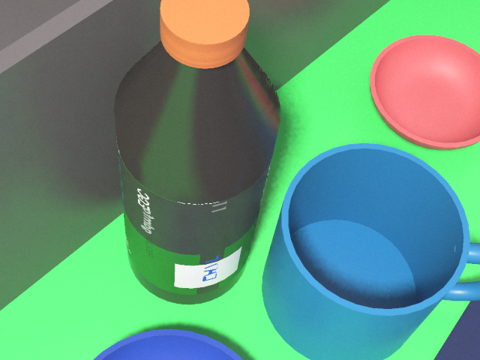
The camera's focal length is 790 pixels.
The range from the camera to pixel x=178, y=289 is 39.8 cm.
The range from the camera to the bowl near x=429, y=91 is 49.5 cm.
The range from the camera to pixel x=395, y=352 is 41.4 cm.
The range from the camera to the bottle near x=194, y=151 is 29.3 cm.
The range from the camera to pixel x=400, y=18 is 52.8 cm.
